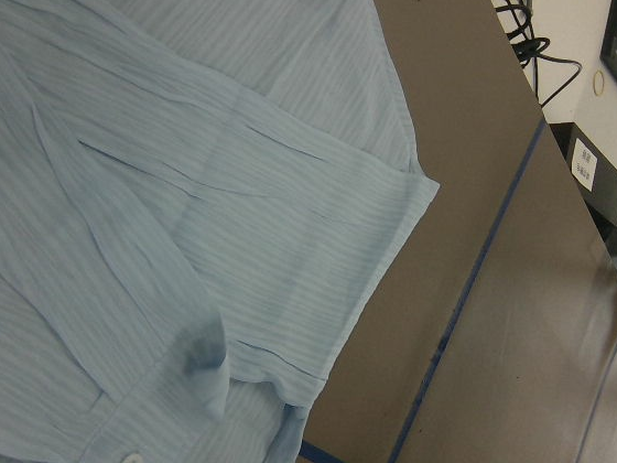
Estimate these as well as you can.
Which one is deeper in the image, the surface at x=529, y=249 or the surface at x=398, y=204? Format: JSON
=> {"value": "surface at x=529, y=249"}
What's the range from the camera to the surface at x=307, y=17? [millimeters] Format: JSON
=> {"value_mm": 319}
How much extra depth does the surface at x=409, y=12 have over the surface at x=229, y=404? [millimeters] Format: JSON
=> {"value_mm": 87}
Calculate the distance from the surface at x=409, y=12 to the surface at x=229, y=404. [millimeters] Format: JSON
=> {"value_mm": 304}
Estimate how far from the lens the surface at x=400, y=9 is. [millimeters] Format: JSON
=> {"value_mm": 380}
